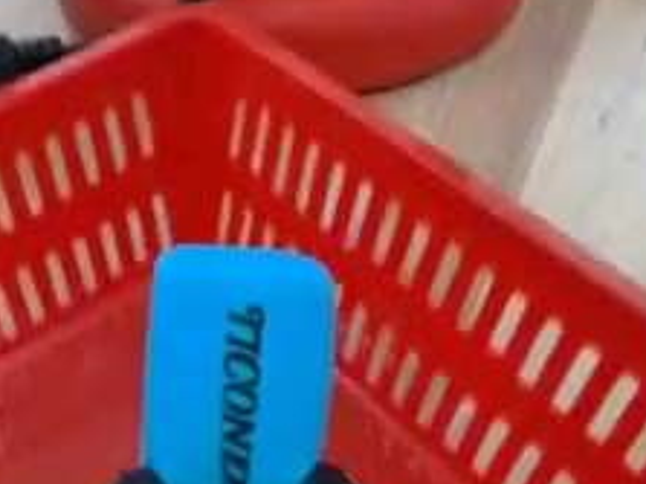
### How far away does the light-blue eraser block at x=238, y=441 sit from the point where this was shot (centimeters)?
9.5 centimeters

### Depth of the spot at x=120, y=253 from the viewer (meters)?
0.205 meters

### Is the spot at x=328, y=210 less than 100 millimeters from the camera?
nope

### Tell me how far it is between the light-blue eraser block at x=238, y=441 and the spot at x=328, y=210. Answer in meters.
0.097 meters

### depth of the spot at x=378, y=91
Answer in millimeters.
276 millimeters

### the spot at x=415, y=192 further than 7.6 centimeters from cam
yep

